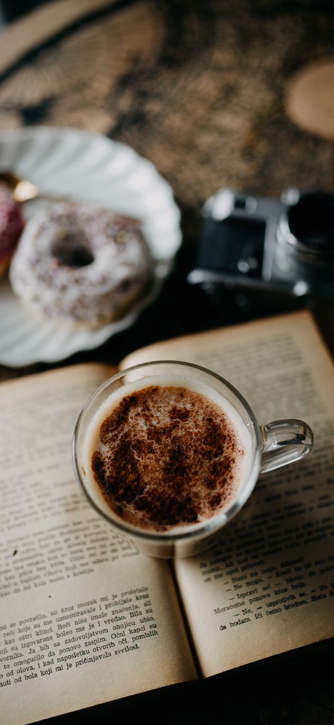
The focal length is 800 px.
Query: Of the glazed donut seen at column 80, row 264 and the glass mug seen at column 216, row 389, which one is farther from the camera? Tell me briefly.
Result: The glazed donut lies farther out.
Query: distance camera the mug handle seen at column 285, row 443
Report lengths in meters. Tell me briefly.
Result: The camera is 0.380 metres from the mug handle seen at column 285, row 443.
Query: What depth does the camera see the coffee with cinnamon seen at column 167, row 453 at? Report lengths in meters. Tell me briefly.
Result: Close to 0.388 metres.
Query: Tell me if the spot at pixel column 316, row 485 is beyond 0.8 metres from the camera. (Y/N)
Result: N.
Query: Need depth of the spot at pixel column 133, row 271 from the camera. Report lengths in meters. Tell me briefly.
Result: 0.476 metres or so.
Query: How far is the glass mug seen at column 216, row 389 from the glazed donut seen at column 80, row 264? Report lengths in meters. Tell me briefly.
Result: roughly 0.152 metres
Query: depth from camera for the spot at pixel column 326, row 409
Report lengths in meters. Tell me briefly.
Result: It's about 0.441 metres away.
